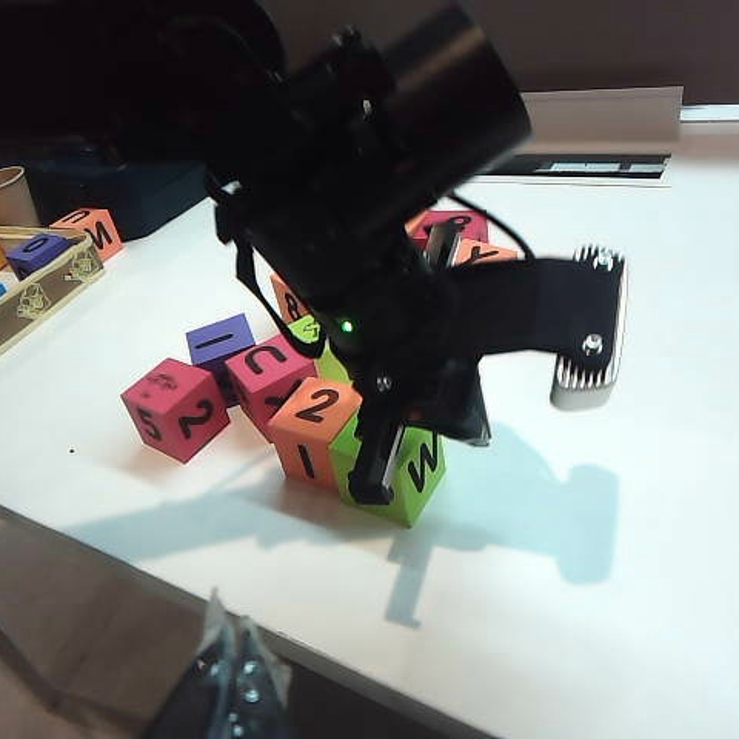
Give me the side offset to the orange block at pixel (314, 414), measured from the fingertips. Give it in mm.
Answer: Right by 13 millimeters.
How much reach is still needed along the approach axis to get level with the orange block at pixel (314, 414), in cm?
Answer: 30.2 centimeters.
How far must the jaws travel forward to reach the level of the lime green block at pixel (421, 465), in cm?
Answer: 26.1 centimeters.
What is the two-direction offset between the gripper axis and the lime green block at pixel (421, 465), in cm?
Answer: Right by 7.6 centimeters, down by 18.3 centimeters.
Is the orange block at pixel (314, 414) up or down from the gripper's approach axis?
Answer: Down.
